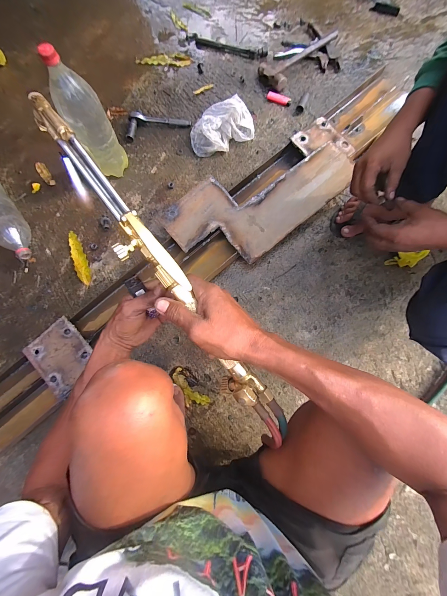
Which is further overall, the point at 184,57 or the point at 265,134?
the point at 184,57

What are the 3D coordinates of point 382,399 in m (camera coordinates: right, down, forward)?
(0.157, 0.101, 0.235)

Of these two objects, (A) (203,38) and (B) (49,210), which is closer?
(B) (49,210)

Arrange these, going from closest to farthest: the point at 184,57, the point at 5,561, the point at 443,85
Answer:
the point at 5,561, the point at 443,85, the point at 184,57

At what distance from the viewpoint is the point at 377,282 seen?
615mm

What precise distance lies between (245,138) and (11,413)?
0.962 meters

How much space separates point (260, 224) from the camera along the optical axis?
0.608 meters

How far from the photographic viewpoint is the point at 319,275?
0.623 meters

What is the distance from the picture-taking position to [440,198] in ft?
2.073

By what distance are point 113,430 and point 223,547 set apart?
0.155 meters

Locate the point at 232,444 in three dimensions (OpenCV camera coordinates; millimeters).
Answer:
(23, 366, 591)

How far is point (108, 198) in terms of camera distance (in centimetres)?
28.6

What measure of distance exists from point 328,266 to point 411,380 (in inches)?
13.79

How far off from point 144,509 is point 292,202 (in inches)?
25.54

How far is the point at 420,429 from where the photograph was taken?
22.0cm

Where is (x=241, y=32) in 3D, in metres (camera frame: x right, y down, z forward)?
(0.060, -0.891, 0.796)

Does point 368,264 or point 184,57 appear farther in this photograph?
point 184,57

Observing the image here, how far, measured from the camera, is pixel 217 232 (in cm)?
61.9

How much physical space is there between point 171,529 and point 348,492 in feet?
0.706

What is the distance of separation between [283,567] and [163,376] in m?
0.210

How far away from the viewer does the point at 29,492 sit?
0.306 meters

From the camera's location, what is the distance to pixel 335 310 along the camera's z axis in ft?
2.000

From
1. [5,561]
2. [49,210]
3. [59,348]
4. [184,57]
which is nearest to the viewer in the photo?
[5,561]
